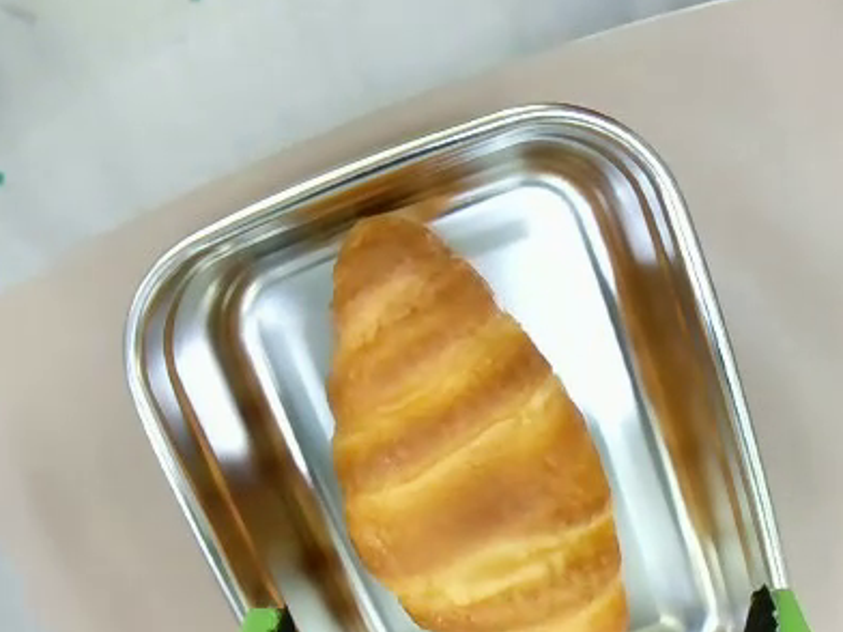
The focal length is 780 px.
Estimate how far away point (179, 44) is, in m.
1.008
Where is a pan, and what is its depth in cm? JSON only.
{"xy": [203, 347], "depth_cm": 19.2}
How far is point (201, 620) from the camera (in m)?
0.243
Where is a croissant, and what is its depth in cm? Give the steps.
Position in the image: (465, 450)
Edges: (340, 487), (589, 437)
Size in pixels = √((589 − 340)² + (487 − 437)²) = 254 px
Actual size ≈ 6.2 cm
Distance = focal length × actual size / size in pixels = 780 × 6.2 / 254 = 19.0 cm
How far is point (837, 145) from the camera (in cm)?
20.2
